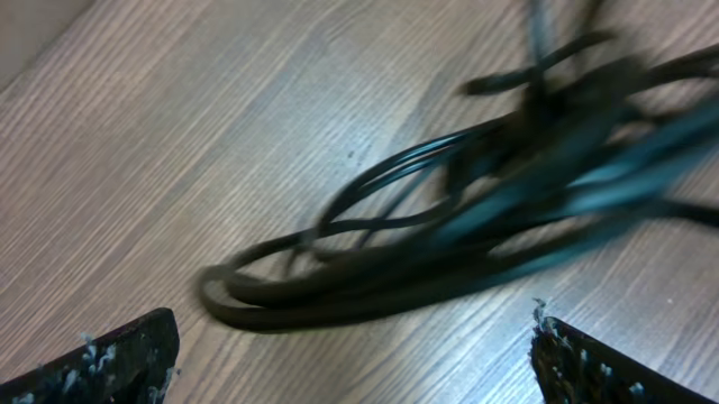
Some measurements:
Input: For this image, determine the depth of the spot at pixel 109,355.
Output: 0.070 m, roughly.
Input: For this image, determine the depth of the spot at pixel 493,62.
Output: 0.301 m, roughly.
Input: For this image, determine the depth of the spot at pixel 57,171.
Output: 0.302 m, roughly.
